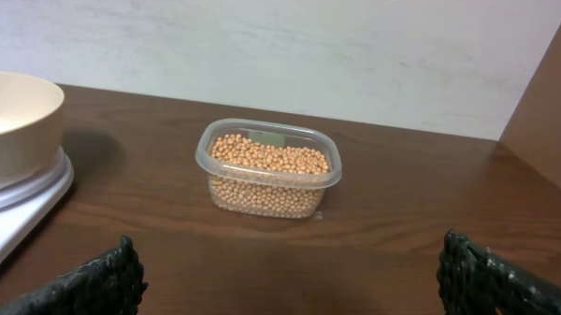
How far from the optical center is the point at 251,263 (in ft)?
0.97

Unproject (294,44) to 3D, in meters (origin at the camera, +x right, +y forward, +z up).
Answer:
(0.025, 0.551, 0.205)

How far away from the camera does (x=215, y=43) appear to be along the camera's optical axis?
545 millimetres

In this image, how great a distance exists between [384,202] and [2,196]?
1.356 ft

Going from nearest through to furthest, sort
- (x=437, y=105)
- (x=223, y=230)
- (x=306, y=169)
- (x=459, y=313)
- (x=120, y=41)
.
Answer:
(x=459, y=313) → (x=223, y=230) → (x=306, y=169) → (x=120, y=41) → (x=437, y=105)

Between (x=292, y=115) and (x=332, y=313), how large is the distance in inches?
16.45

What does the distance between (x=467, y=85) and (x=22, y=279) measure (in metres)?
0.73

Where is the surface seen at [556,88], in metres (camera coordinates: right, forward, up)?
(0.511, 0.550, 0.128)

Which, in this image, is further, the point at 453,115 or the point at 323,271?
the point at 453,115

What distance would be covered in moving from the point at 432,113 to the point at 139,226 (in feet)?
1.93

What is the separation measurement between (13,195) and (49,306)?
28.4cm

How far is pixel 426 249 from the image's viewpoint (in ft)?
1.13

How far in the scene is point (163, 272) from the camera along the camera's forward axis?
272 millimetres

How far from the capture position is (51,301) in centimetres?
6.5

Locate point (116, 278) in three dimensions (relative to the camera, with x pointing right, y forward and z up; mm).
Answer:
(-46, 85, -34)

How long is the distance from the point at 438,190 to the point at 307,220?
9.16 inches

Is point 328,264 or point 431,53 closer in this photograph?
point 328,264

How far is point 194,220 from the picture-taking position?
13.03 inches

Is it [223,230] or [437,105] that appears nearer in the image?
[223,230]

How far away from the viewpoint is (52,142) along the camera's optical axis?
295 millimetres

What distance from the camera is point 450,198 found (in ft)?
1.45

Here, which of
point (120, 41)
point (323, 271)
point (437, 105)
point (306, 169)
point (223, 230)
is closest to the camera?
point (323, 271)

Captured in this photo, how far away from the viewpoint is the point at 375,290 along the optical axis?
0.29 m
